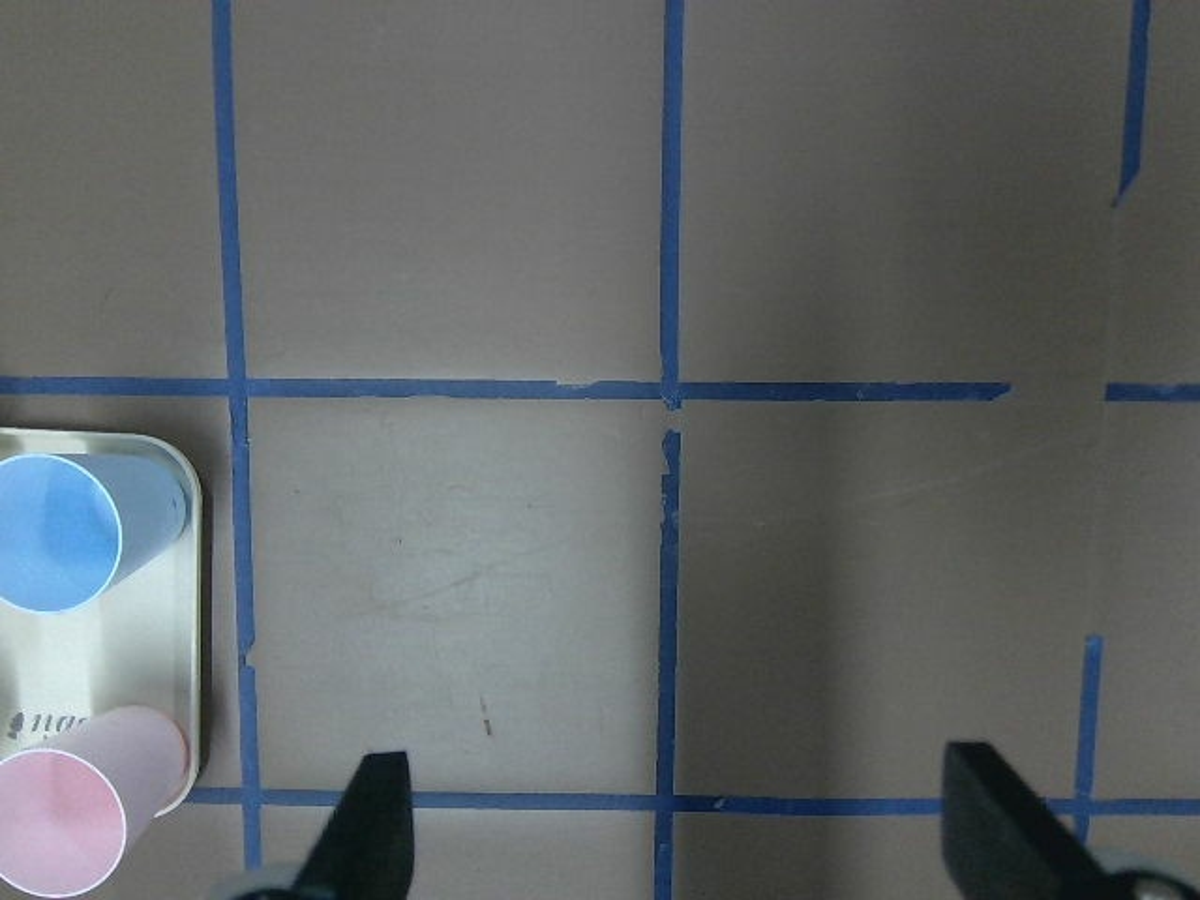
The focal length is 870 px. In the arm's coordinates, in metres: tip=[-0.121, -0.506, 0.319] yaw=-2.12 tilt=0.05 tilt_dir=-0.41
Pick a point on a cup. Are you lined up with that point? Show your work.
Cup: at (85, 516)
Spot straight below the gripper: (636, 517)
Offset right in the picture ≈ -0.293 m
Offset up in the picture ≈ 0.012 m
Picture right, in the arm's axes = (cos(yaw), sin(yaw)) = (cos(-2.12), sin(-2.12)) = (-0.522, -0.853)
Picture up, in the arm's axes = (-sin(yaw), cos(yaw)) = (0.853, -0.522)
Move = offset right × picture right + offset up × picture up = -0.293 × (-0.522, -0.853) + 0.012 × (0.853, -0.522) = (0.163, 0.244) m
Target = tip + move = (-0.121, -0.506) + (0.163, 0.244) = (0.042, -0.262) m
Length of the move = √(0.163² + 0.244²) = 0.293 m
Lined up (within 0.02 m)? 0.293 ≥ 0.02, so no
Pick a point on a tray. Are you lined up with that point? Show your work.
Tray: at (126, 647)
Spot straight below the gripper: (636, 517)
Offset right in the picture ≈ -0.295 m
Offset up in the picture ≈ -0.069 m
Picture right, in the arm's axes = (cos(yaw), sin(yaw)) = (cos(-2.12), sin(-2.12)) = (-0.522, -0.853)
Picture up, in the arm's axes = (-sin(yaw), cos(yaw)) = (0.853, -0.522)
Move = offset right × picture right + offset up × picture up = -0.295 × (-0.522, -0.853) + (-0.069) × (0.853, -0.522) = (0.095, 0.288) m
Target = tip + move = (-0.121, -0.506) + (0.095, 0.288) = (-0.026, -0.218) m
Length of the move = √(0.095² + 0.288²) = 0.303 m
Lined up (within 0.02 m)? 0.303 ≥ 0.02, so no
